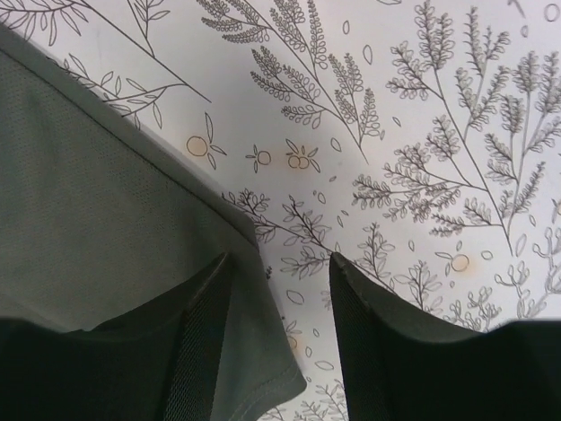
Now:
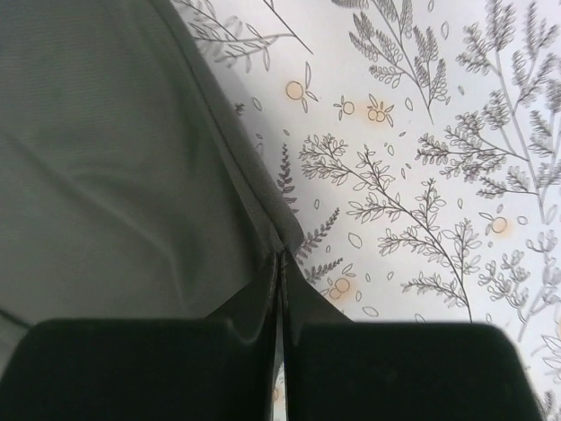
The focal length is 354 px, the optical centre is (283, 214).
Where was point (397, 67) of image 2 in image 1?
[315, 105]
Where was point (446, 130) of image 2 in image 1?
[385, 168]
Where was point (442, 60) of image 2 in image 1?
[368, 90]
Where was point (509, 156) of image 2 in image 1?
[463, 188]
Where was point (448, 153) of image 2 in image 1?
[390, 193]
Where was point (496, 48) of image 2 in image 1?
[434, 68]
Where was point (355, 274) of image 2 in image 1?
[300, 330]
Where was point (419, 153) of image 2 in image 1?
[356, 197]
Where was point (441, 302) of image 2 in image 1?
hidden
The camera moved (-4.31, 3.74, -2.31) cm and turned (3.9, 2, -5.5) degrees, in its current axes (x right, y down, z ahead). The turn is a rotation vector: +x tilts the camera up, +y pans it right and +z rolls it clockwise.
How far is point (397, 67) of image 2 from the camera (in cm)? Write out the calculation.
Same point in image 1: (315, 105)
Lens distortion: small
Without the rotation = (315, 105) rotated by (-3.9, -2, 5.5) degrees = (311, 134)
Parallax in x = 311 - 397 = -86 px
Pixels from centre = 311 - 283 = 28 px
Depth = (focal length · move right - pixels from centre · move ahead) / parallax = (354 · (-4.31) - 28 · (-2.31)) / (-86) = (-1525.74 - (-64.68)) / (-86) = -1461.06 / (-86) = 17.0 cm
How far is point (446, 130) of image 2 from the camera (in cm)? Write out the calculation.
Same point in image 1: (385, 168)
Lens distortion: small
Without the rotation = (385, 168) rotated by (-3.9, -2, 5.5) degrees = (374, 202)
Parallax in x = 374 - 446 = -72 px
Pixels from centre = 374 - 283 = 91 px
Depth = (focal length · move right - pixels from centre · move ahead) / parallax = (354 · (-4.31) - 91 · (-2.31)) / (-72) = (-1525.74 - (-210.21)) / (-72) = -1315.53 / (-72) = 18.3 cm
